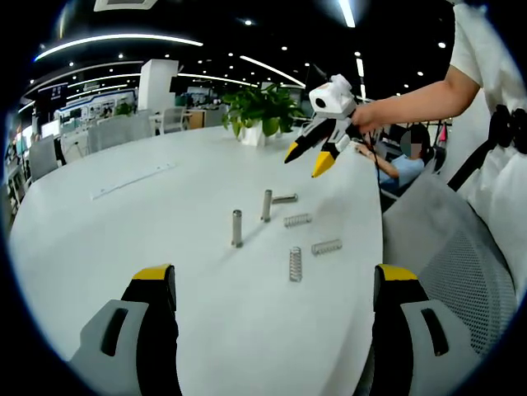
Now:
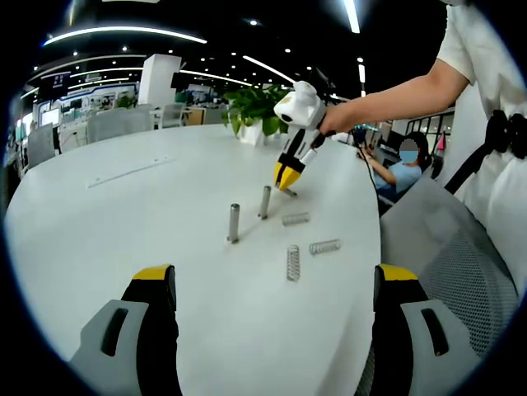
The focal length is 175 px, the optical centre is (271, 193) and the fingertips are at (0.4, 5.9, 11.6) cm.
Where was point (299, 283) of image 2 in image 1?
[301, 283]
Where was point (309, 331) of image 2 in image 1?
[311, 330]
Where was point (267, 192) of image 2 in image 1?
[268, 196]
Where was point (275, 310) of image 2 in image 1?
[278, 311]
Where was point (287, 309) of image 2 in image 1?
[290, 310]
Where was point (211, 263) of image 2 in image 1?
[214, 267]
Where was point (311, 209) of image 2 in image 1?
[313, 209]
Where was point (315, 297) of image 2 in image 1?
[317, 297]
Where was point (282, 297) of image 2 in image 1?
[284, 298]
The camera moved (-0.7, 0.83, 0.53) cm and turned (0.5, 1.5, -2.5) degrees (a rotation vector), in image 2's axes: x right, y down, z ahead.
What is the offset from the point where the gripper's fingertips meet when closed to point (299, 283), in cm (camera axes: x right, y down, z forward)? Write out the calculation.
In image 1: (301, 283)
Lens distortion: small
Corrected for the turn = (301, 283) rotated by (-0.5, -1.5, 2.5) degrees = (292, 286)
Parallax in x = 292 - 299 = -7 px, too small to triangulate
Depth by eye ~ 19.2 cm
Right of the camera ~ 3.3 cm
Down from the camera ~ 10.9 cm
Offset = (right, down, depth) - fingertips = (3.3, 10.9, 19.2) - (0.4, 5.9, 11.6) = (2.9, 5.0, 7.6) cm
If I closed now, would that point be between the fingertips? no
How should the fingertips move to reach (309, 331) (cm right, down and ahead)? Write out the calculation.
In image 1: (311, 330)
Lens distortion: too large to triangulate
Depth by eye ~ 13.4 cm
Right of the camera ~ 3.8 cm
Down from the camera ~ 14.0 cm
Offset = (right, down, depth) - fingertips = (3.8, 14.0, 13.4) - (0.4, 5.9, 11.6) = (3.4, 8.1, 1.8) cm
If I closed now, would that point be between the fingertips? no
